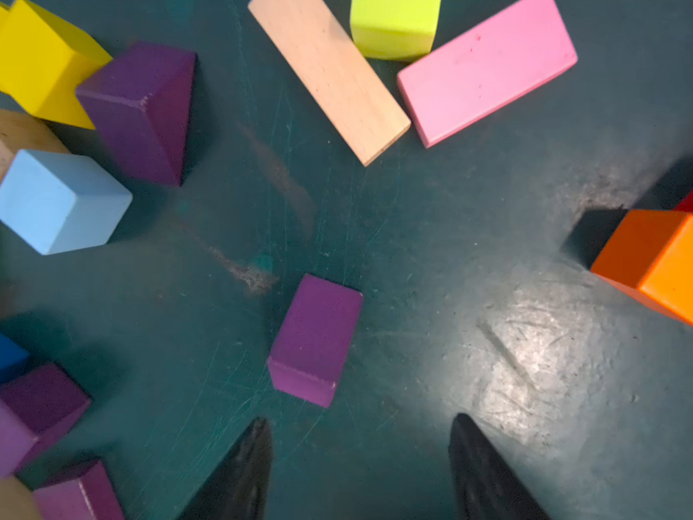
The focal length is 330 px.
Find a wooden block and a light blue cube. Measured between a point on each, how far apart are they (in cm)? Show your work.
Wooden block: pixel (289, 9), depth ≈ 13.0 cm
Light blue cube: pixel (62, 202), depth ≈ 13.4 cm
Difference in the image plane ≈ 11.6 cm
Depth difference = 13.4 - 13.0 = 0.4 cm
Straight-line distance = √(difference in the image plane² + depth difference²) = √(11.6² + 0.4²) = 11.6 cm
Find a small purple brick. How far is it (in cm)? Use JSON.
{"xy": [33, 409], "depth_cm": 15.5}
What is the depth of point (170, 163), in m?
0.15
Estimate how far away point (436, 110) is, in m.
0.13
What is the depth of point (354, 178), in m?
0.15
